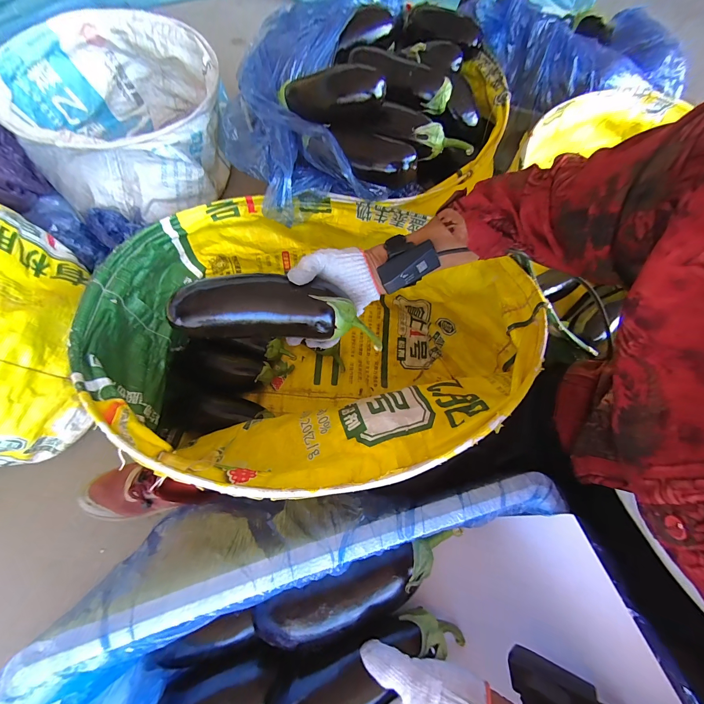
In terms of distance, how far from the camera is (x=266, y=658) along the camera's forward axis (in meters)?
0.363

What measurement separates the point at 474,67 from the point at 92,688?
1141mm

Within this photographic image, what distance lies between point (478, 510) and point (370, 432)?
0.434 feet

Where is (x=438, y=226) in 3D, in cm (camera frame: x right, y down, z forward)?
(10.4, -14.9, 36.0)

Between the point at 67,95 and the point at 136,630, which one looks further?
the point at 67,95

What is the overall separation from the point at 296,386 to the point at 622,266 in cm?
57.1

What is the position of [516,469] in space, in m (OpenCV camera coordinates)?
(0.188, 0.134, 0.344)

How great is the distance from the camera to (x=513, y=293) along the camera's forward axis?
0.426m

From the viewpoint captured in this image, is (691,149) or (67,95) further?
(67,95)

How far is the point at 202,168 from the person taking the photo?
2.483 feet

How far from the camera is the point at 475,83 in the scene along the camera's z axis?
0.679m

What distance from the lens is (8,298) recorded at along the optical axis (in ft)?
1.624

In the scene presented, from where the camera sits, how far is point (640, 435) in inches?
9.37

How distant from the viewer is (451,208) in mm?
354

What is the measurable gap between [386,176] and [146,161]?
24.07 inches

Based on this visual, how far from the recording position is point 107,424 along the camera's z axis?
12.66 inches

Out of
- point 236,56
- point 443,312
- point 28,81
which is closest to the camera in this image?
point 443,312

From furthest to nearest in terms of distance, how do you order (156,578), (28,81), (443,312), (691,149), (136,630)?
(28,81)
(443,312)
(156,578)
(136,630)
(691,149)

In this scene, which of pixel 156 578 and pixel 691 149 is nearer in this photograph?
pixel 691 149

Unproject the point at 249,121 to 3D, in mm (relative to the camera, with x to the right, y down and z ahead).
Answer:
(-205, -461, 601)

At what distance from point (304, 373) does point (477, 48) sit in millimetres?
803

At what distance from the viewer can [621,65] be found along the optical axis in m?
0.581

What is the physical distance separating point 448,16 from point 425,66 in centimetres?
18.7
